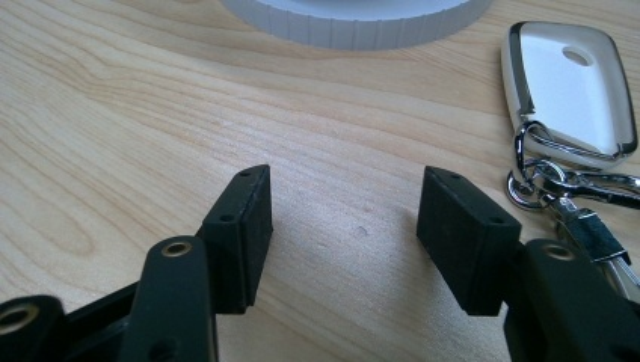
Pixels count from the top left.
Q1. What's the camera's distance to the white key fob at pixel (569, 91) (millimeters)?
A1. 126 mm

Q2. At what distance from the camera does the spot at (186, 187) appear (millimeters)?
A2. 116 mm

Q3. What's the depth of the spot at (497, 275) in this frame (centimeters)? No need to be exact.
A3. 7 cm

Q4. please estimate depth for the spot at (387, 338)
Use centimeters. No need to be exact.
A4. 9 cm

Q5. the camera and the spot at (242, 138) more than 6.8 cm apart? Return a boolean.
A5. true

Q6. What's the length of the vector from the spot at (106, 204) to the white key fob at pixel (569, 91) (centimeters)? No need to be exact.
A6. 18 cm

